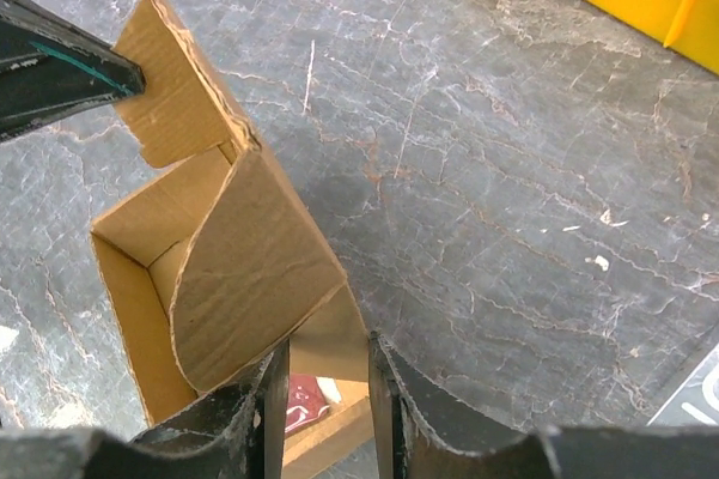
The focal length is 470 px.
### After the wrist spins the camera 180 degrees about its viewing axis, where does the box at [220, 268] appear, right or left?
Right.

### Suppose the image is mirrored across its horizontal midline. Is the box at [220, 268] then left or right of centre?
Left.

